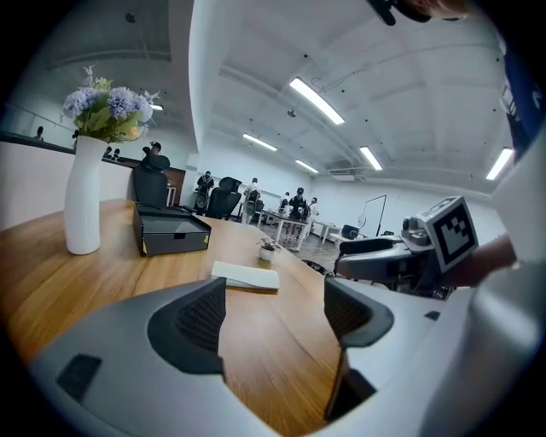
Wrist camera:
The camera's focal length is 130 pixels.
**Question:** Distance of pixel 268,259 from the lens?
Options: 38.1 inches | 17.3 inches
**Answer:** 17.3 inches

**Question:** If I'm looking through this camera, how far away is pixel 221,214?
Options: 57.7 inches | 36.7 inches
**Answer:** 57.7 inches

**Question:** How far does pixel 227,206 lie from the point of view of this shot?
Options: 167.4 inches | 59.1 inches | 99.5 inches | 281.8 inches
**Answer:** 59.1 inches

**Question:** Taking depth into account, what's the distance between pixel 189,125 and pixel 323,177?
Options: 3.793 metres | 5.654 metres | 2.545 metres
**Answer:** 5.654 metres

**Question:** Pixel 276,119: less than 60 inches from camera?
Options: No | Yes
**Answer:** No

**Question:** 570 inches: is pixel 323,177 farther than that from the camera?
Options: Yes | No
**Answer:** No

